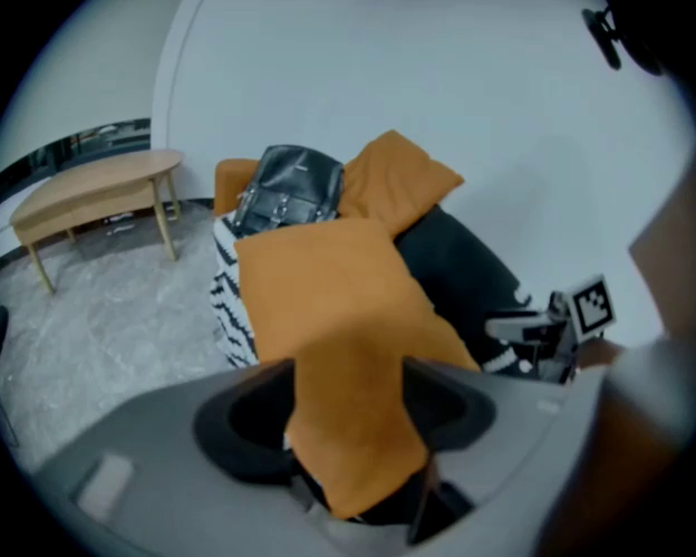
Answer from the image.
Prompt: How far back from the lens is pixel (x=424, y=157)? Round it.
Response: 49 cm

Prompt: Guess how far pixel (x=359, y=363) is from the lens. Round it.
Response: 22 cm

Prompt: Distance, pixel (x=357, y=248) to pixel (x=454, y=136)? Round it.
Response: 61 cm

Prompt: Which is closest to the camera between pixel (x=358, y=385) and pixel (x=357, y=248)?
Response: pixel (x=358, y=385)

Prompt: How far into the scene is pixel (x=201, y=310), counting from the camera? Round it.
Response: 56 cm

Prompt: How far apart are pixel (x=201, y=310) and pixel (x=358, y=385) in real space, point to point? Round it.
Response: 71 cm

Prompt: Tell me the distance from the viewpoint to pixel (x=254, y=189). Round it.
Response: 40 cm

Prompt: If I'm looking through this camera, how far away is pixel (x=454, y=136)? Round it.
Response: 45 cm

